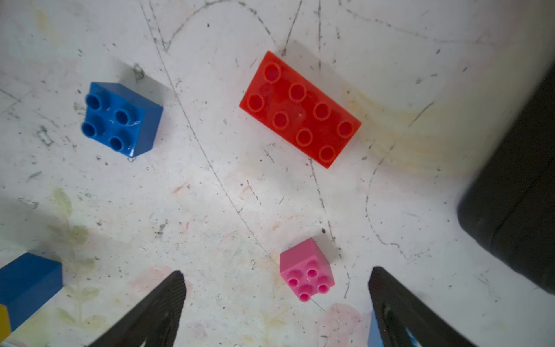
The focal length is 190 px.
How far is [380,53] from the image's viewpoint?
0.379ft

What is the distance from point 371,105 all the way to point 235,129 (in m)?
0.090

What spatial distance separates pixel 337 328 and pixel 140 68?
0.265 metres

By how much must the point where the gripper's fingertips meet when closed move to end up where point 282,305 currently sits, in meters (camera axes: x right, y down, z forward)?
(0.007, 0.070, 0.091)

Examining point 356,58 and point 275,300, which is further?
point 275,300

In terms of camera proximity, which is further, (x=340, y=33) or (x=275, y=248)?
(x=275, y=248)

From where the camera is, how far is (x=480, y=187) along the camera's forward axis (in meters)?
0.131

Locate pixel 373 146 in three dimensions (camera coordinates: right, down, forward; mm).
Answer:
(68, -15, 134)

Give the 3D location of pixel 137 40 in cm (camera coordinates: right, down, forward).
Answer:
(-8.3, -7.3, 11.8)

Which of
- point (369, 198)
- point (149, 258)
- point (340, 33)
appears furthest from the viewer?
point (149, 258)

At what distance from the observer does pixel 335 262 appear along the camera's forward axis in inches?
6.59

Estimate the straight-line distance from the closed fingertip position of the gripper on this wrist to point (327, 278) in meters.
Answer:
0.070

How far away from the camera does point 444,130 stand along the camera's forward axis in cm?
12.8

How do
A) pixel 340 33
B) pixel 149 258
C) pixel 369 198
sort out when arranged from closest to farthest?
pixel 340 33, pixel 369 198, pixel 149 258

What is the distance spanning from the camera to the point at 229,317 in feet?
0.638

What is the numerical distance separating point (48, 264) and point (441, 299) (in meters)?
0.358

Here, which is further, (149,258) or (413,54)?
(149,258)

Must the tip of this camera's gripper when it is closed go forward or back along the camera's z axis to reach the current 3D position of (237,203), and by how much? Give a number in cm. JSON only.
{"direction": "forward", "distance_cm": 5.7}

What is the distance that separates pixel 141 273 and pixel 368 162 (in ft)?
0.711

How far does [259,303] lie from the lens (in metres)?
0.187

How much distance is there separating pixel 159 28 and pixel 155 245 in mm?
153

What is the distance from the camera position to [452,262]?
0.162 m

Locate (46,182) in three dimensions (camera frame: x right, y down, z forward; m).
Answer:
(-0.179, 0.009, 0.152)

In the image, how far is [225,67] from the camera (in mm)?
121

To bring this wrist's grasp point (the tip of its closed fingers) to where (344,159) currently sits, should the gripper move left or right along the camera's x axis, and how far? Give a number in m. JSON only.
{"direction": "right", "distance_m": 0.049}

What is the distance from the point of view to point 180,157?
0.141 metres

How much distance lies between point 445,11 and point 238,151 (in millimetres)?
142
